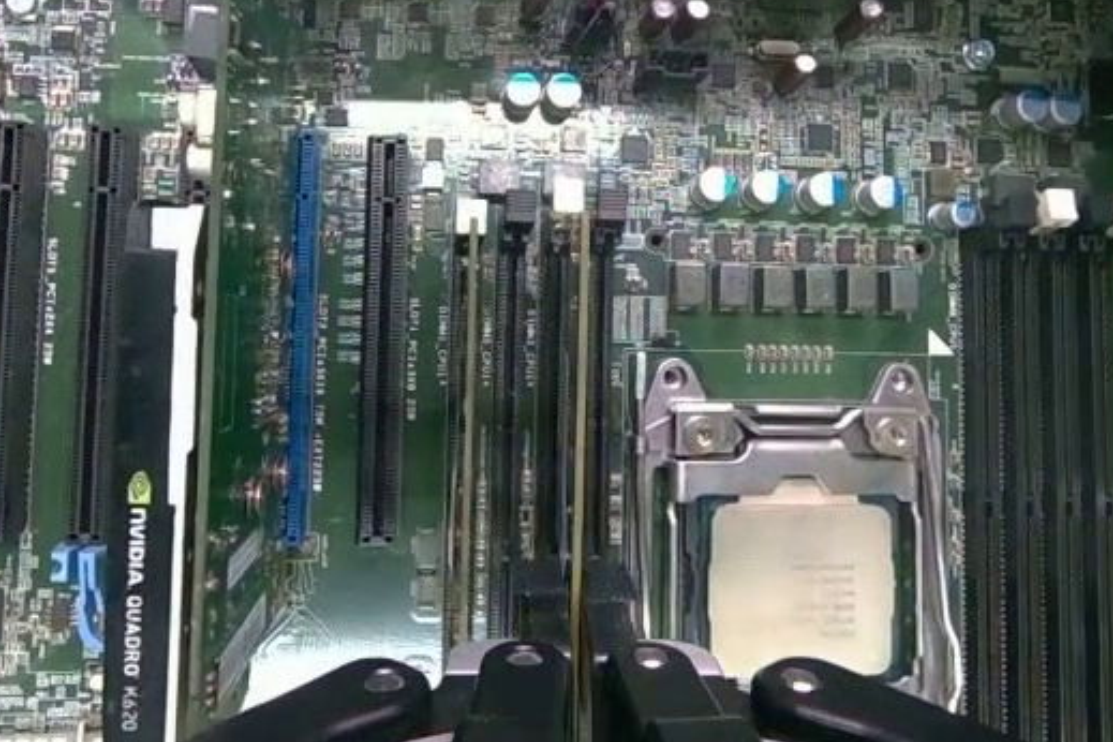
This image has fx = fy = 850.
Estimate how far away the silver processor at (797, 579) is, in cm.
20.1
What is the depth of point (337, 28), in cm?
19.9
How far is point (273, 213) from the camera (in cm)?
15.8
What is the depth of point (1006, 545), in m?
0.203
